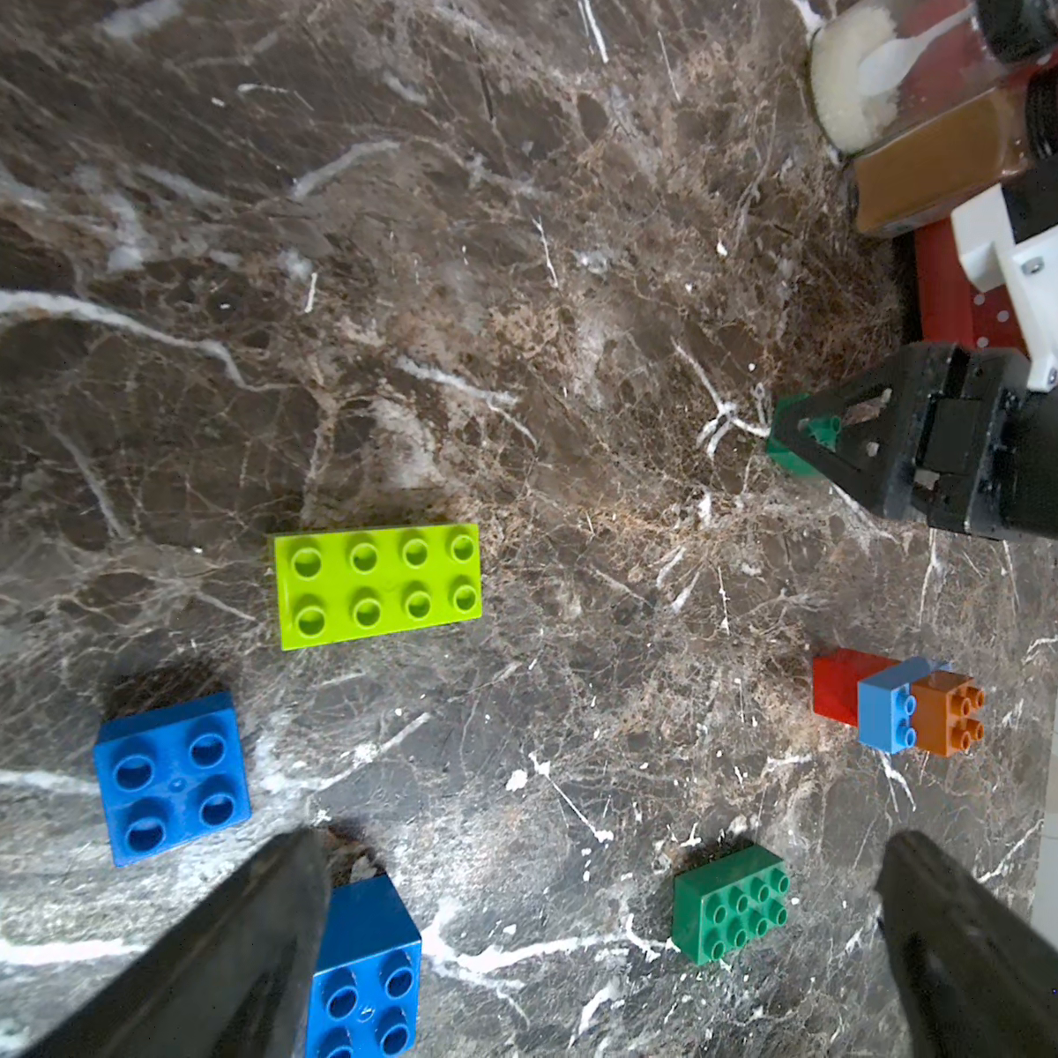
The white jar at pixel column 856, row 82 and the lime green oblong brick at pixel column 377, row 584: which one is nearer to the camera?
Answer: the lime green oblong brick
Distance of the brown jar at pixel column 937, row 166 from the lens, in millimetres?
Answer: around 318 millimetres
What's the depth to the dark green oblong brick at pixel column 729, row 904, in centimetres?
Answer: around 29.3 centimetres
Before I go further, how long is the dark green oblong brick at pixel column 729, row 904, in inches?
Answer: around 2.7 inches
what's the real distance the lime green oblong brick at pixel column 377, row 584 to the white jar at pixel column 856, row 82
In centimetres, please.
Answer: around 34.8 centimetres
